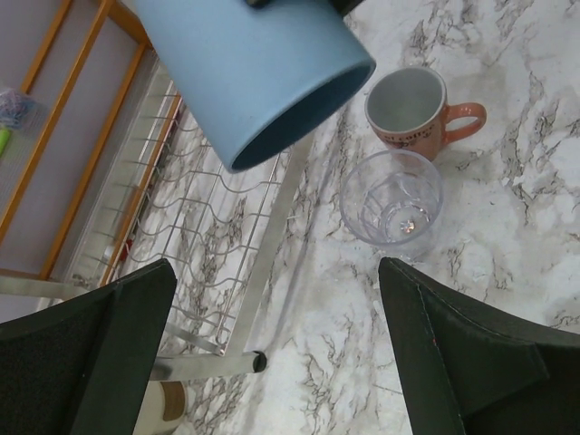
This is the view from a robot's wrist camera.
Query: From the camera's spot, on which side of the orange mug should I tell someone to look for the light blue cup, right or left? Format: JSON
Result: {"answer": "left"}
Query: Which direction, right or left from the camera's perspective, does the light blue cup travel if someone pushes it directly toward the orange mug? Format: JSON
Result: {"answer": "right"}
